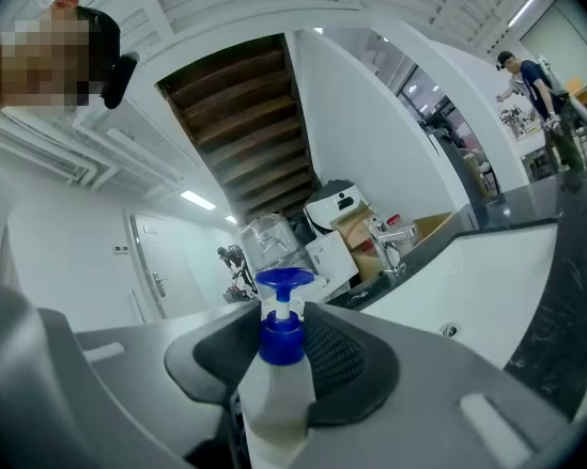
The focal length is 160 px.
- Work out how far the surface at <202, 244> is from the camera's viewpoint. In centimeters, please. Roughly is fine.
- 328cm
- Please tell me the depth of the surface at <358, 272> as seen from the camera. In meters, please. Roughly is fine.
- 1.12m
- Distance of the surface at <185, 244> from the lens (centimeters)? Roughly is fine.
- 264cm
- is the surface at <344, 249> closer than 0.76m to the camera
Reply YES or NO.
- NO
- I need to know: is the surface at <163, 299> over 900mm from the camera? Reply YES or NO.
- YES
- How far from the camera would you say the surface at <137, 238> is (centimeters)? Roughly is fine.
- 155cm
